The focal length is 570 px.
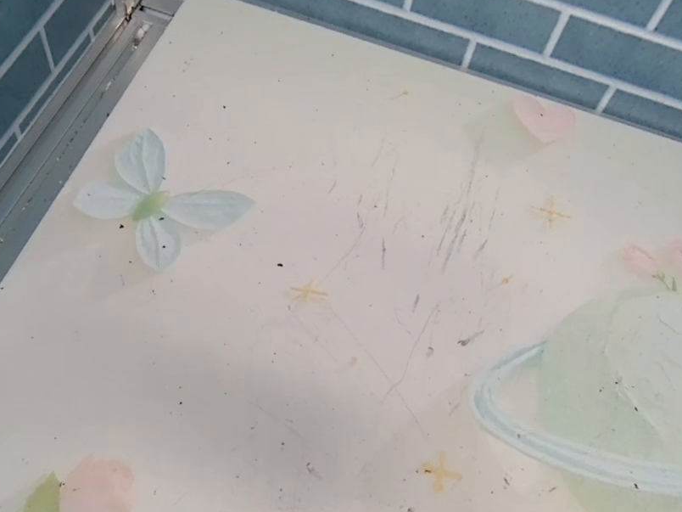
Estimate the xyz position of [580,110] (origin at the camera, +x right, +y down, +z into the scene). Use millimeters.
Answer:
(197, -107, 519)

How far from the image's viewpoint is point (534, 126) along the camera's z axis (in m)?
0.501

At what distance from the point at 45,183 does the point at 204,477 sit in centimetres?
24.6

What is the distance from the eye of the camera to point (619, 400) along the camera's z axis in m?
0.366

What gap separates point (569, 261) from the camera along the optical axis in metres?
0.426

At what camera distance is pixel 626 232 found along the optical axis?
45.0 cm

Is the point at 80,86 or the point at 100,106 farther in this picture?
the point at 80,86

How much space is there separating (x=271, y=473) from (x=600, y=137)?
37.7 cm

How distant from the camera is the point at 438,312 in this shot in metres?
0.384

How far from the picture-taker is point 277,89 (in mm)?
483

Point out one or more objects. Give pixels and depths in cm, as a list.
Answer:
- table (304, 374): 34.3 cm

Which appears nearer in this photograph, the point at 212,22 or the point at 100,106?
the point at 100,106

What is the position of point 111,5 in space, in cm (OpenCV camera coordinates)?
(-21.8, -21.3, 57.4)

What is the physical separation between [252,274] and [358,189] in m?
0.106

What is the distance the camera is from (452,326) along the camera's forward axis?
1.244ft

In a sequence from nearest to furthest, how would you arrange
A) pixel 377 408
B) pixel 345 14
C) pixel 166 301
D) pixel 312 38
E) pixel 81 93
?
1. pixel 377 408
2. pixel 166 301
3. pixel 81 93
4. pixel 312 38
5. pixel 345 14

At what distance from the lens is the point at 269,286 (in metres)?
0.377

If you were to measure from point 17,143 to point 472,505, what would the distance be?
43.4 centimetres
